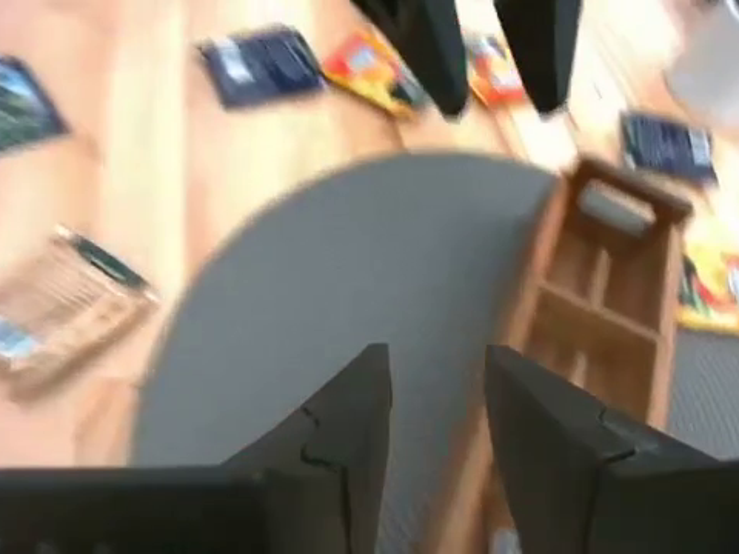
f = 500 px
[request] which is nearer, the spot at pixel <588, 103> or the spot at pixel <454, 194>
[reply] spot at pixel <454, 194>
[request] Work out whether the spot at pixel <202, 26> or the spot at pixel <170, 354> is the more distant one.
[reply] spot at pixel <202, 26>
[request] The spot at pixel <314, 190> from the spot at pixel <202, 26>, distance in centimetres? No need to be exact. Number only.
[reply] 17
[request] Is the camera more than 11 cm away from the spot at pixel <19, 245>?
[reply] Yep.
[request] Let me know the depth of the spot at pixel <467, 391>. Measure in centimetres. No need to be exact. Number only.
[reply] 26
